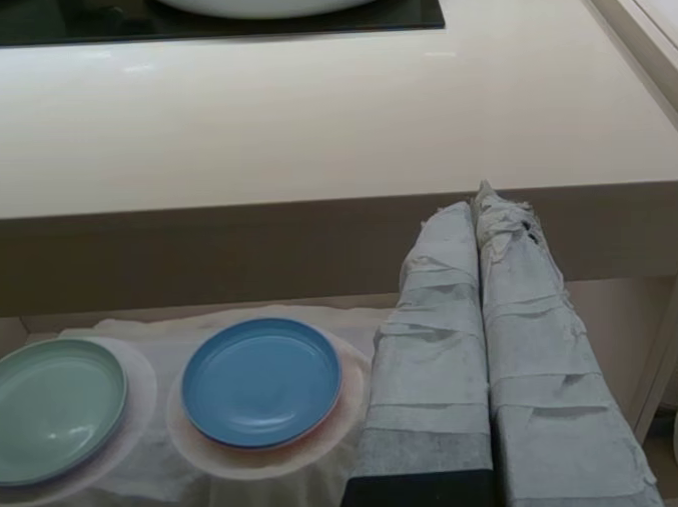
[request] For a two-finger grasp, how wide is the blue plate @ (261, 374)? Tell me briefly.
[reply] The blue plate @ (261, 374): about 19.1 cm.
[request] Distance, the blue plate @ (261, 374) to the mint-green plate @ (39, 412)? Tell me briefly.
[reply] Looks like 26.6 cm.
